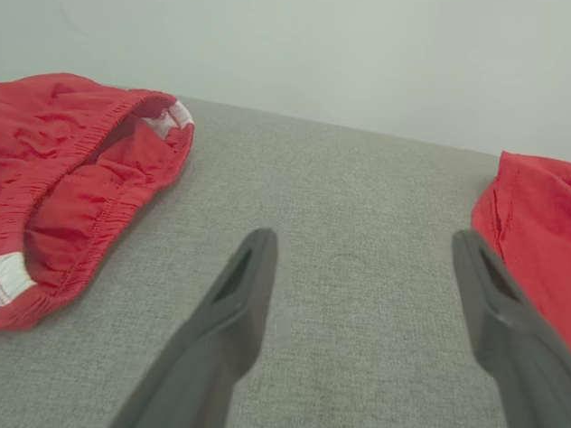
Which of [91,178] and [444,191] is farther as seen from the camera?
[444,191]

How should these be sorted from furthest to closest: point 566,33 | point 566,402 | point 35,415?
point 566,33 → point 35,415 → point 566,402

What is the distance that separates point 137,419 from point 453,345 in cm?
19.7

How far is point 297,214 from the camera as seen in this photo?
11.85 inches

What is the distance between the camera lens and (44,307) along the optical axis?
0.207 m

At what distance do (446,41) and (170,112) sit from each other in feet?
1.399

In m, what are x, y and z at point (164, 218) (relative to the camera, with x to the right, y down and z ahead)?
(-0.073, 0.003, 0.286)

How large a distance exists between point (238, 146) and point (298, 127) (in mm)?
86

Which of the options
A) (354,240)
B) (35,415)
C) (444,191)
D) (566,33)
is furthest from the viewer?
(566,33)

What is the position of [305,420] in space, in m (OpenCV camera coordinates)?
(0.009, 0.090, 0.189)

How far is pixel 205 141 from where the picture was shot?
1.268 feet

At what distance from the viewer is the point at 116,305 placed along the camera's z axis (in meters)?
0.230

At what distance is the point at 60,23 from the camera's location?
0.637 meters

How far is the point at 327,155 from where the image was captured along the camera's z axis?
0.389 metres

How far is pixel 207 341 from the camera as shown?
0.248 ft

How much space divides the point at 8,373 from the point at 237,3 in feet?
1.738

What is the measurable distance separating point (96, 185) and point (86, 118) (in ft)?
0.220

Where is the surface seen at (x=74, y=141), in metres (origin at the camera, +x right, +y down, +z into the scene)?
(-0.133, -0.047, 0.303)

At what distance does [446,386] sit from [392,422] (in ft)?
0.114

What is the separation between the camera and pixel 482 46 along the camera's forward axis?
58.3cm

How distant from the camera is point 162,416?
0.064 meters

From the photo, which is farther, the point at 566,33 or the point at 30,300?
the point at 566,33

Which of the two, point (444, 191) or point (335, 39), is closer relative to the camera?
point (444, 191)
